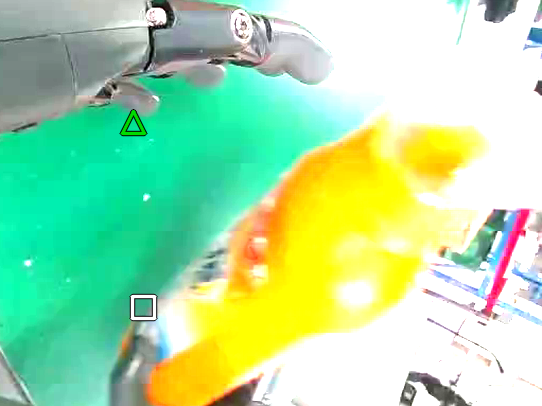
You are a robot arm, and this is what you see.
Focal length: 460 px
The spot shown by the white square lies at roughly 14.8 inches from the camera.
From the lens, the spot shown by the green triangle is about 11.7 inches away.
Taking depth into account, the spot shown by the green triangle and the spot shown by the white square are 6.4 inches apart.
